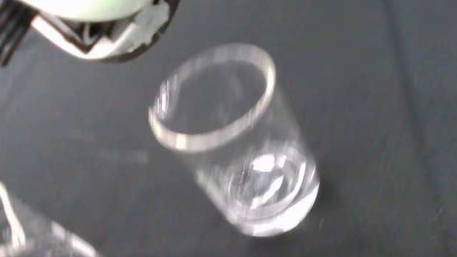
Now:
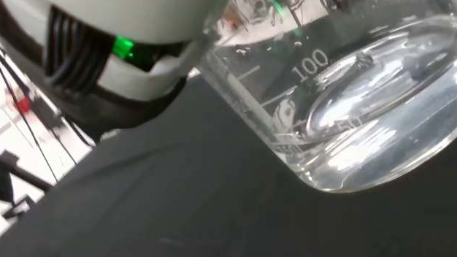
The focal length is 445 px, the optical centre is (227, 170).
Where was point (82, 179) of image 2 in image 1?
out of view
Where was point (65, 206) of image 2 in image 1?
out of view
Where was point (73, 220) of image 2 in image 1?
out of view
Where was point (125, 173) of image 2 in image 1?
[14, 60]
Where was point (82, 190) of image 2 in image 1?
out of view
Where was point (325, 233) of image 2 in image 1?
hidden
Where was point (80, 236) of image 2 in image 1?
out of view
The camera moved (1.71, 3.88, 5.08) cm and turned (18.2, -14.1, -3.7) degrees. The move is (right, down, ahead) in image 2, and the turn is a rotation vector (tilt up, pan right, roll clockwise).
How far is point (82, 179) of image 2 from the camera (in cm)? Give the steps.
Match in image 1: out of view, so can't triangulate
Depth: about 68.1 cm
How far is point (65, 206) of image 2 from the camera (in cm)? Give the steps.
Match in image 1: out of view, so can't triangulate
Depth: about 60.7 cm
